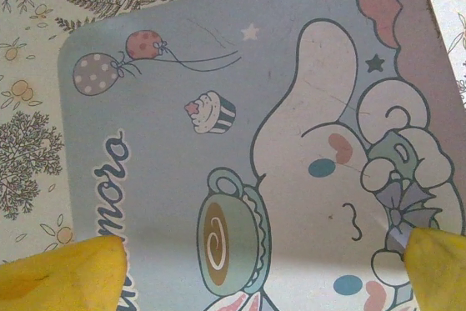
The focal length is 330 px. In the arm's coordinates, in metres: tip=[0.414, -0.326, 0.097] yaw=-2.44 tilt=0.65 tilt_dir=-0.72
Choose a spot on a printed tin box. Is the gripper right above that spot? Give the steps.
Printed tin box: pixel (263, 155)
Where the gripper would land: (266, 247)
Error right in the picture ~ 0.000 m
Error up in the picture ~ 0.028 m
Picture right, in the arm's axes = (cos(yaw), sin(yaw)) = (cos(-2.44), sin(-2.44)) = (-0.764, -0.645)
Picture up, in the arm's axes = (-sin(yaw), cos(yaw)) = (0.645, -0.764)
Move = error right * picture right + error up * picture up = 0.000 * (-0.764, -0.645) + 0.028 * (0.645, -0.764) = (0.018, -0.021) m
Goal = tip + move = (0.414, -0.326) + (0.018, -0.021) = (0.432, -0.347) m
Distance to move = sqrt(0.018**2 + (-0.021)**2) = 0.028 m
Lined up (within 0.02 m)? 0.028 >= 0.02, so no
